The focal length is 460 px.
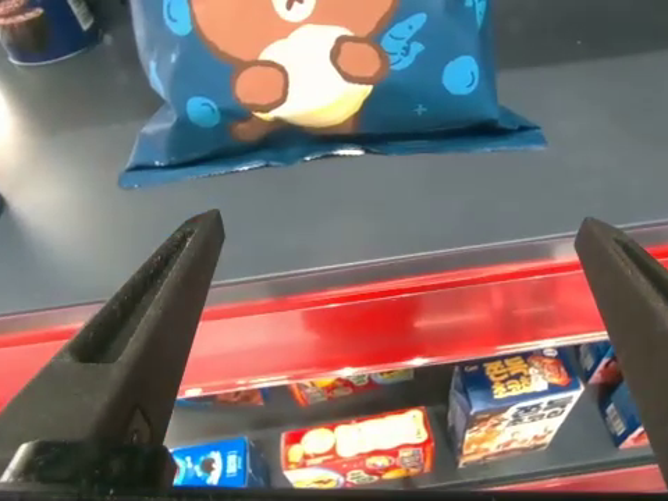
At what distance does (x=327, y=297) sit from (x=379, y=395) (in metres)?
0.392

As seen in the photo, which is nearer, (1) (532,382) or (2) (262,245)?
(2) (262,245)

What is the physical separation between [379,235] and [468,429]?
0.308 meters

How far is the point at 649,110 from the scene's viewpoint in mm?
232

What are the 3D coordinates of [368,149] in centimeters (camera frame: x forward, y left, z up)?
(23.0, -1.8, 5.1)

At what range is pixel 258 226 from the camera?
20.9 centimetres

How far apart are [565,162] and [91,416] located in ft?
0.718

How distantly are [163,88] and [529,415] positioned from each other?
404 millimetres

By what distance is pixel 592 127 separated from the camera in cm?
22.8

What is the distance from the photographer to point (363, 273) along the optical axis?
188 millimetres

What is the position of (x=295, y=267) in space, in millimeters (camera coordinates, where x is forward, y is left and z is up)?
(192, 16, -7)

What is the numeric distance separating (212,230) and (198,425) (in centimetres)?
49.6

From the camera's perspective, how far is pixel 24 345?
0.632 ft

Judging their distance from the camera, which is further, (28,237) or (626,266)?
(28,237)

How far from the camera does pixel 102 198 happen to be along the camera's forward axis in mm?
235

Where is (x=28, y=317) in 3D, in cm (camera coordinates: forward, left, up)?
(19.3, 12.5, -2.8)

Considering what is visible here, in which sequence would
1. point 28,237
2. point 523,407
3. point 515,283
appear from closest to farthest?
1. point 515,283
2. point 28,237
3. point 523,407

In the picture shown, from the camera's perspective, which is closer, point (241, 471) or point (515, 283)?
point (515, 283)

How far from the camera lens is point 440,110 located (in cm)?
20.3

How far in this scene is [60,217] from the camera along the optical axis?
229mm

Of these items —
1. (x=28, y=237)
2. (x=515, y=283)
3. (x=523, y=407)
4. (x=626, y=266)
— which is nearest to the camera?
(x=626, y=266)

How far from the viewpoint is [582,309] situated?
188 mm

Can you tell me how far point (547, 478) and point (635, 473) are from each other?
0.095 metres
